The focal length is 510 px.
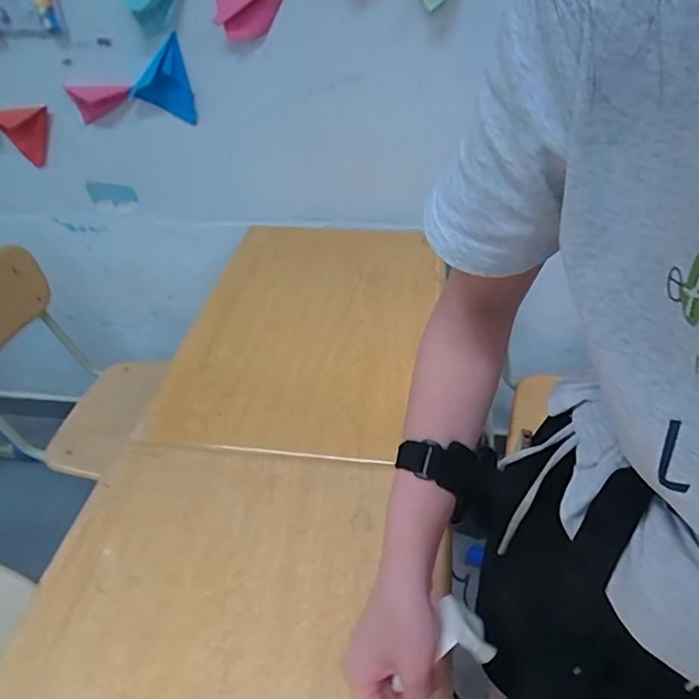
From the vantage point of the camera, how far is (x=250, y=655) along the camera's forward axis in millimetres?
467

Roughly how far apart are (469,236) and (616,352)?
0.100 m

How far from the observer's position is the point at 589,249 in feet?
0.812

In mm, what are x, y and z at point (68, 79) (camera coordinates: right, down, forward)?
(-585, -561, 1068)

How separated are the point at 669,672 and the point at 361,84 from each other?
3.199 feet

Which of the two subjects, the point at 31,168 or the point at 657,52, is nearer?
the point at 657,52

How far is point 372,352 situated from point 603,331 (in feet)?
1.799

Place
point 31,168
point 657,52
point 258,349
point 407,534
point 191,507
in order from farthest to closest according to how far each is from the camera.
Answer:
point 31,168 → point 258,349 → point 191,507 → point 407,534 → point 657,52

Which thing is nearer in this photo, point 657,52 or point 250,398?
point 657,52

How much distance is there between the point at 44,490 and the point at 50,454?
788 mm

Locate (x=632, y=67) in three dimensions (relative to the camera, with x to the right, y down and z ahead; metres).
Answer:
(0.114, -0.113, 0.206)

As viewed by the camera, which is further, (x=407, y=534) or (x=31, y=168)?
(x=31, y=168)

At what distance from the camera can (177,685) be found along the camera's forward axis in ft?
1.490

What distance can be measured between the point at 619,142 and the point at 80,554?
0.597 meters

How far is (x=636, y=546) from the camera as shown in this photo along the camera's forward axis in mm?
317

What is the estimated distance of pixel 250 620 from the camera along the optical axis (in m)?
0.495

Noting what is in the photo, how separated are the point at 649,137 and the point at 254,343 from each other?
2.193ft

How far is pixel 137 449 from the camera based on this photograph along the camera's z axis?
0.657 meters

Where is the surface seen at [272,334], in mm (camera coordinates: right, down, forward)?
(-126, -24, 836)

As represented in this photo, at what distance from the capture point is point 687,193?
21.3 cm

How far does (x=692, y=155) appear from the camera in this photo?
20.6cm

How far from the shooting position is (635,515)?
32.3 centimetres

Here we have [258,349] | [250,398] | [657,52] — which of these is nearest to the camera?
[657,52]
